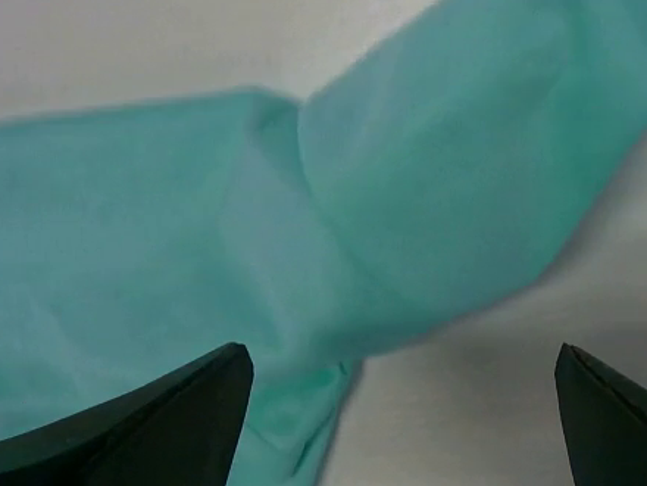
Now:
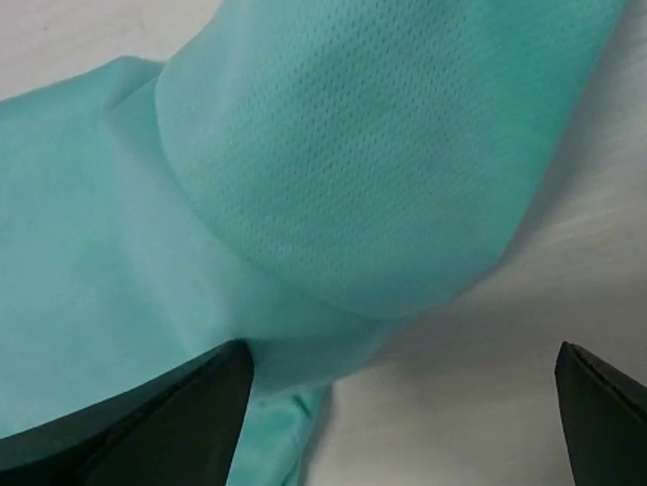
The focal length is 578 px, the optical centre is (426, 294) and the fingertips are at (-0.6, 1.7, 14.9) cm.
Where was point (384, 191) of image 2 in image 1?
[461, 221]
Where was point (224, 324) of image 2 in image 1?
[322, 303]
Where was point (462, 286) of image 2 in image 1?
[499, 296]
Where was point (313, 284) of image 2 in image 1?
[394, 274]
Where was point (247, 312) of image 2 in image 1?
[341, 296]
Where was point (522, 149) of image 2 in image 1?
[566, 208]
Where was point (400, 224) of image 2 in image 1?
[469, 244]
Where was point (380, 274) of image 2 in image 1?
[444, 275]
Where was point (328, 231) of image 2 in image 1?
[417, 243]
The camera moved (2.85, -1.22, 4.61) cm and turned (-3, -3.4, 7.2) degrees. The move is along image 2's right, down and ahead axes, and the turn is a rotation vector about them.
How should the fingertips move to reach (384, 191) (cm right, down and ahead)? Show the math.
In image 1: (461, 221)
Lens distortion: small
Without the rotation = (461, 221) rotated by (3, 3.4, -7.2) degrees = (484, 184)
Parallax in x = 484 - 384 = 100 px
Pixels from centre = 484 - 426 = 58 px
Depth = (focal length * move right - pixels from centre * move ahead) / parallax = (578 * 2.85 - 58 * 4.61) / 100 = (1647.3 - 267.38) / 100 = 1379.92 / 100 = 13.8 cm
Right of the camera = (x - centre x) * depth / focal length = (384 - 426) * 13.8 / 578 = -1.0 cm
Down from the camera = (y - centre y) * depth / focal length = (191 - 294) * 13.8 / 578 = -2.5 cm
Offset = (right, down, depth) - fingertips = (-1.0, -2.5, 13.8) - (-0.6, 1.7, 14.9) = (-0.4, -4.2, -1.1) cm
Is that point where the fingertips would close? no
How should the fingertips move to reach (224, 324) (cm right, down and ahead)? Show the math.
In image 1: (322, 303)
Lens distortion: small
Without the rotation = (322, 303) rotated by (3, 3.4, -7.2) degrees = (357, 284)
Parallax in x = 357 - 224 = 133 px
Pixels from centre = 357 - 426 = -69 px
Depth = (focal length * move right - pixels from centre * move ahead) / parallax = (578 * 2.85 - (-69) * 4.61) / 133 = (1647.3 - (-318.09)) / 133 = 1965.39 / 133 = 14.8 cm
Right of the camera = (x - centre x) * depth / focal length = (224 - 426) * 14.8 / 578 = -5.2 cm
Down from the camera = (y - centre y) * depth / focal length = (324 - 294) * 14.8 / 578 = 0.8 cm
Offset = (right, down, depth) - fingertips = (-5.2, 0.8, 14.8) - (-0.6, 1.7, 14.9) = (-4.6, -0.9, -0.1) cm
Is that point where the fingertips would close? maybe
